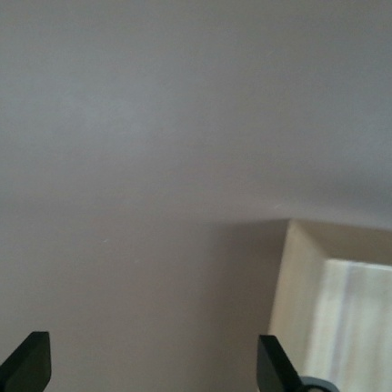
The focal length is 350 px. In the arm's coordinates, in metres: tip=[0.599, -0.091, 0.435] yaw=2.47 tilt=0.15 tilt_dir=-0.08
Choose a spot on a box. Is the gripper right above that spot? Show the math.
Box: pixel (374, 318)
Going straight down, the gripper lands at: (203, 213)
Gap right in the picture ≈ 0.197 m
Gap up in the picture ≈ -0.086 m
Picture right, in the arm's axes = (cos(yaw), sin(yaw)) = (cos(2.47), sin(2.47)) = (-0.783, 0.622)
Picture up, in the arm's axes = (-sin(yaw), cos(yaw)) = (-0.622, -0.783)
Move = gap right × picture right + gap up × picture up = 0.197 × (-0.783, 0.622) + (-0.086) × (-0.622, -0.783) = (-0.101, 0.190) m
Target = tip + move = (0.599, -0.091) + (-0.101, 0.190) = (0.498, 0.099) m
Distance to move = √((-0.101)² + 0.190²) = 0.215 m
Lined up (within 0.02 m)? 0.215 ≥ 0.02, so no
